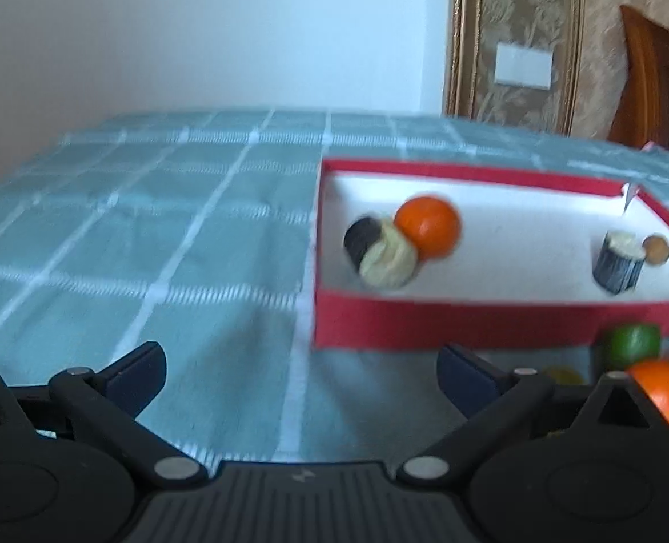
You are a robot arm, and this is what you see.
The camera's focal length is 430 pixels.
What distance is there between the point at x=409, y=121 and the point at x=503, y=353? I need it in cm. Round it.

Straight line: 48cm.

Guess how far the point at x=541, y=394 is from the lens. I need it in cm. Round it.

Looks like 9cm.

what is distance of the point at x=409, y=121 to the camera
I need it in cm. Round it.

Its depth is about 60cm.

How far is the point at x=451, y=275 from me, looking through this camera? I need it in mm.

Roughly 260mm from the viewpoint.

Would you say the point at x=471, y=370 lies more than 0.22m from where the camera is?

Nope

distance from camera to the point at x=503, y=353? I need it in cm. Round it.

Roughly 20cm from the viewpoint.

